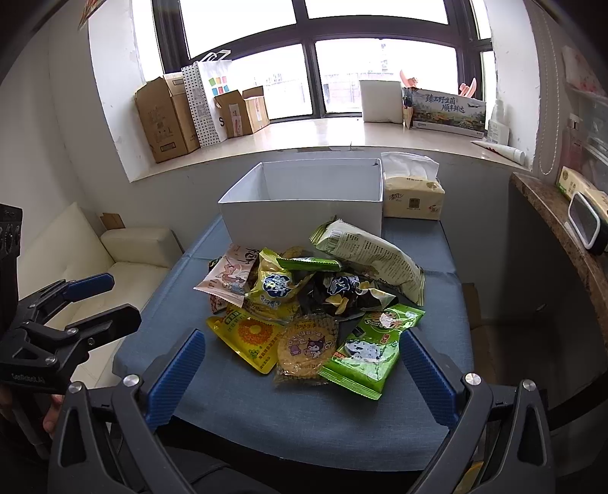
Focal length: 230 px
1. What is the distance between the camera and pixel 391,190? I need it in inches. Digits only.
17.4
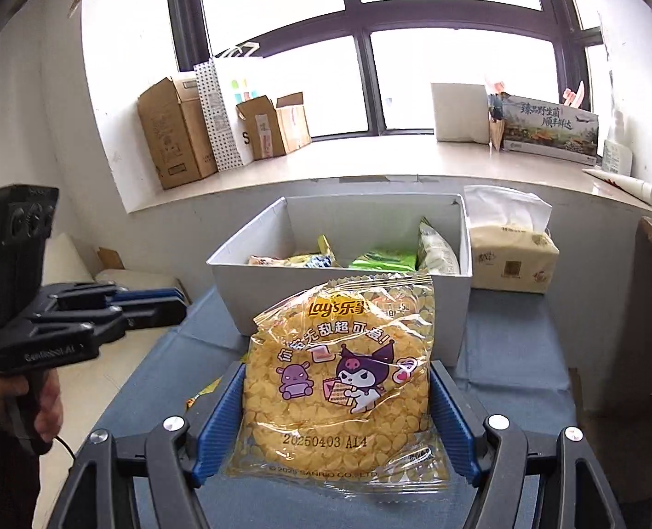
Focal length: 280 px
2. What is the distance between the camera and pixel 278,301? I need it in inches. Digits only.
11.9
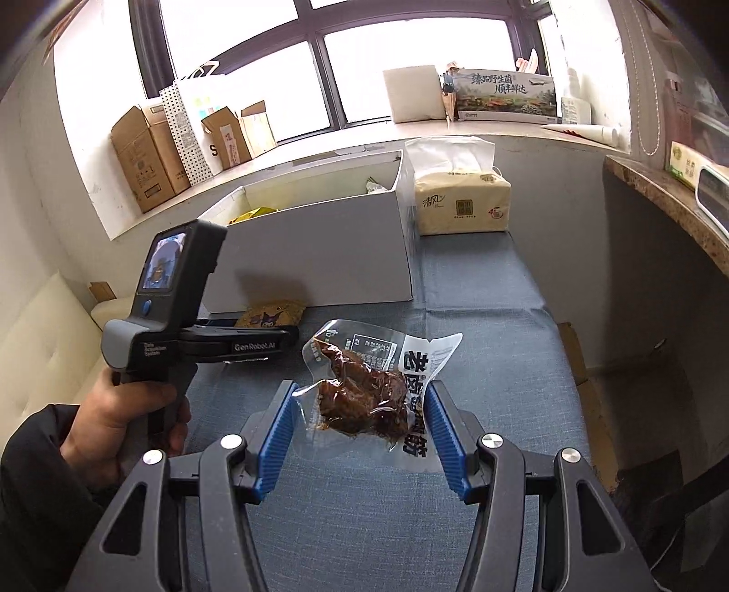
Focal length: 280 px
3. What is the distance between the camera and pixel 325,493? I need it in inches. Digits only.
6.5
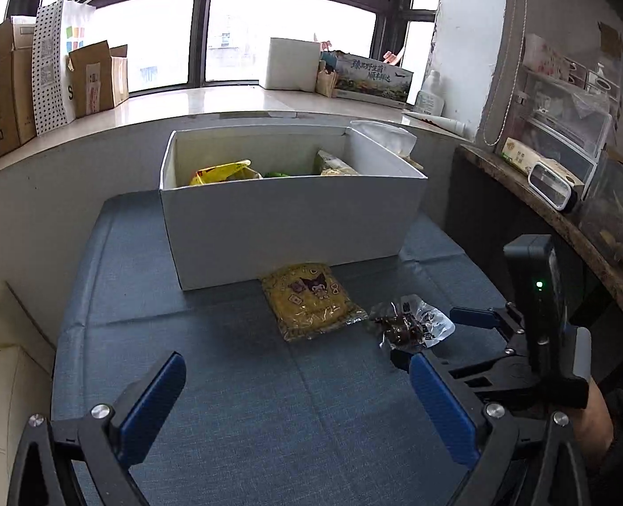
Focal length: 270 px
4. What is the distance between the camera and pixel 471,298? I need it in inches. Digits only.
12.7
